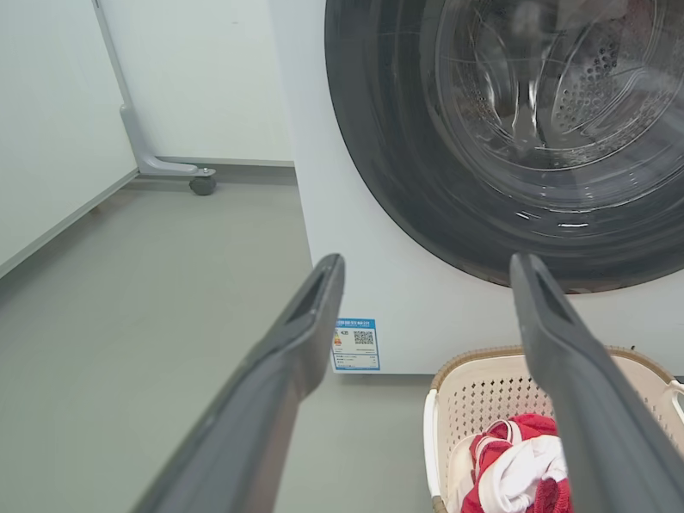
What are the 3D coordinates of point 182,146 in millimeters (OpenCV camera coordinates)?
(-496, -349, 1434)

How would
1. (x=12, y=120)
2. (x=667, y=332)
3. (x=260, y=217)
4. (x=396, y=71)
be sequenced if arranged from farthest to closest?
(x=260, y=217) → (x=12, y=120) → (x=667, y=332) → (x=396, y=71)

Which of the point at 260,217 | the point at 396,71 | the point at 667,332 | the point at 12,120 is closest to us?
the point at 396,71

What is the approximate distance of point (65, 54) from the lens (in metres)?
1.07

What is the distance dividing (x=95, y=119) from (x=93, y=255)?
1.193 feet

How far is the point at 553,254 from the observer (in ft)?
1.48

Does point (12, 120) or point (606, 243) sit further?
point (12, 120)

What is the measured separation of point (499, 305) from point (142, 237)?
983 mm

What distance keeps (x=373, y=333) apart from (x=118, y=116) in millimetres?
1096

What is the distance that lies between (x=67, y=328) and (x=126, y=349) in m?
0.15

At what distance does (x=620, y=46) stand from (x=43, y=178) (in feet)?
3.69

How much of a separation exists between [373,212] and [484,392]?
0.27 m

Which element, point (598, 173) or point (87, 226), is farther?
point (87, 226)

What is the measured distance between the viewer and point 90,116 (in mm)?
1192

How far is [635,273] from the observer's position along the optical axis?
0.44 meters

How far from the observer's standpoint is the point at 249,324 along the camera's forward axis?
0.86 meters

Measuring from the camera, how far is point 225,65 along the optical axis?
1236 millimetres

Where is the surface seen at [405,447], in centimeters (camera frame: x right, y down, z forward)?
(8.9, 27.1, 58.8)

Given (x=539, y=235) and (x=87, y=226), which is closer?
(x=539, y=235)

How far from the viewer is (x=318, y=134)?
47.2cm

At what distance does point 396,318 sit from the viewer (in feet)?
1.95

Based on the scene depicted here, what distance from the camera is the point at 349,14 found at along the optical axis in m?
0.37

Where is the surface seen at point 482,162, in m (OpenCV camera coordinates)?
(0.156, -0.107, 0.453)
